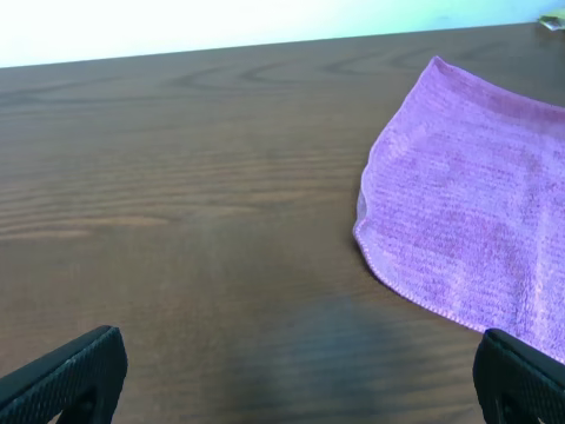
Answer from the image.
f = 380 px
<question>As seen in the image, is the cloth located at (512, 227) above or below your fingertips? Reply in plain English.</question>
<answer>In the image, the cloth located at (512, 227) is above the fingertips.</answer>
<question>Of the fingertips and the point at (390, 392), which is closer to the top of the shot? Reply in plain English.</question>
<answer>The fingertips are nearer the top of the shot than the point at (390, 392).</answer>
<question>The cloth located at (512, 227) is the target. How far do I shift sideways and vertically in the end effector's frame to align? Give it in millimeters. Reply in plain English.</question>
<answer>It's 174 millimeters right and 73 millimeters down.</answer>
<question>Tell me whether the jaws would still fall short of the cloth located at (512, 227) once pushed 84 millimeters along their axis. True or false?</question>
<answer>True</answer>
